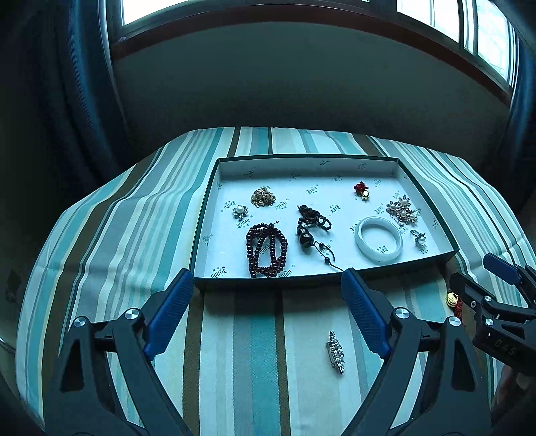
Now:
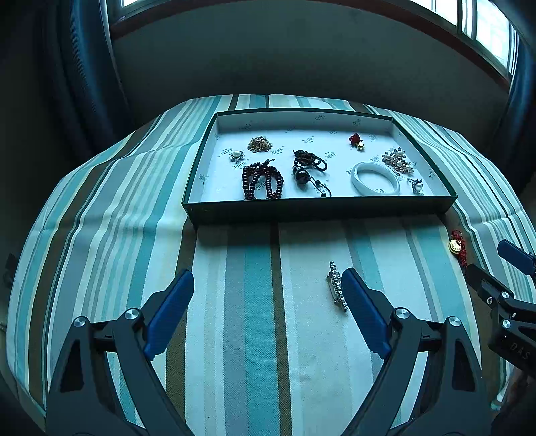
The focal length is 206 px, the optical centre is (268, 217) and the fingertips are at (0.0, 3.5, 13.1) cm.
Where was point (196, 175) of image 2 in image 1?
[200, 238]
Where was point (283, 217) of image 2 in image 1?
[287, 287]
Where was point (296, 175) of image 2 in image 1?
[300, 239]
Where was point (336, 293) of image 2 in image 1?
[334, 359]
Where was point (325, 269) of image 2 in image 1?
[325, 338]
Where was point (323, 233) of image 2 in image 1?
[326, 303]
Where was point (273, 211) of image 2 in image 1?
[277, 284]
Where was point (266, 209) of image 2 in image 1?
[270, 283]
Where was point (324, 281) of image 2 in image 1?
[324, 347]
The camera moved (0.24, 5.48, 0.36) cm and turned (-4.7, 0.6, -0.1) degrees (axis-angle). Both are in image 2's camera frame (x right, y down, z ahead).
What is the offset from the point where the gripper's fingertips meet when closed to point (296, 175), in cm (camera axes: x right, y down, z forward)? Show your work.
Match in image 1: (300, 239)
Lens distortion: small
Corrected for the turn = (300, 239) rotated by (4.7, -0.6, 0.1) degrees = (298, 222)
Parallax in y = 222 - 175 = 47 px
Pixels from centre = 222 - 217 = 5 px
Depth = (focal length × move down - pixels from centre × move ahead) / parallax = (206 × 5.48 - 5 × 0.36) / 47 = (1128.88 - 1.8) / 47 = 1127.08 / 47 = 24.0 cm
Right of the camera ≈ 3.4 cm
Down from the camera ≈ -5.0 cm
Offset = (right, down, depth) - fingertips = (3.4, -5.0, 24.0) - (0.0, 3.5, 13.1) = (3.4, -8.5, 10.9) cm
Between the fingers? no
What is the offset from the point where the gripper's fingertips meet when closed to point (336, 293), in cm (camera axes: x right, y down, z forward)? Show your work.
Match in image 1: (334, 359)
Lens distortion: too large to triangulate
Estimated depth ≈ 15.7 cm
Right of the camera ≈ 5.7 cm
Down from the camera ≈ 6.3 cm
Offset = (right, down, depth) - fingertips = (5.7, 6.3, 15.7) - (0.0, 3.5, 13.1) = (5.7, 2.8, 2.6) cm
Between the fingers? no
